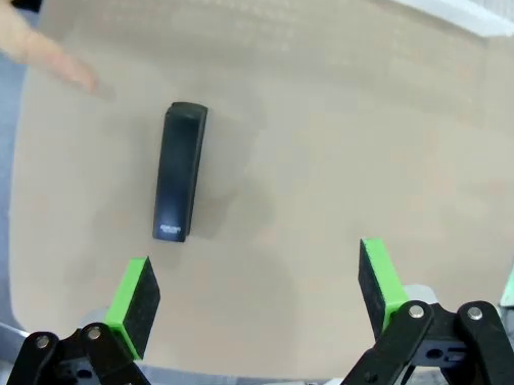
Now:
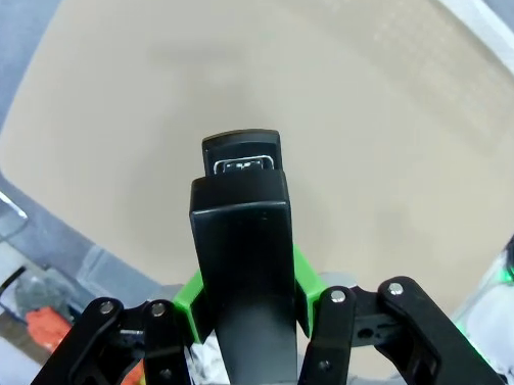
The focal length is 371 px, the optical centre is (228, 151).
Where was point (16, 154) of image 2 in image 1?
[35, 312]
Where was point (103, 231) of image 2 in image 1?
[152, 353]
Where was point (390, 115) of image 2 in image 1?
[380, 127]
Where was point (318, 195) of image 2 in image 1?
[344, 233]
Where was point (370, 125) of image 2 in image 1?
[364, 145]
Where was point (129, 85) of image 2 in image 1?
[117, 207]
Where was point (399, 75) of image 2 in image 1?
[371, 85]
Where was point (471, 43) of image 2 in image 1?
[423, 21]
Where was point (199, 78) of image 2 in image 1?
hidden
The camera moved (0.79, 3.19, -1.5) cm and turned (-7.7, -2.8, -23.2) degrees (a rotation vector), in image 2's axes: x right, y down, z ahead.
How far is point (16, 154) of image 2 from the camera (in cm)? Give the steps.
Match in image 1: (35, 312)
Lens distortion: too large to triangulate
Estimated depth: about 37.6 cm
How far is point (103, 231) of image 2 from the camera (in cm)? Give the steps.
Match in image 1: (152, 353)
Lens distortion: too large to triangulate
Estimated depth: about 38.8 cm
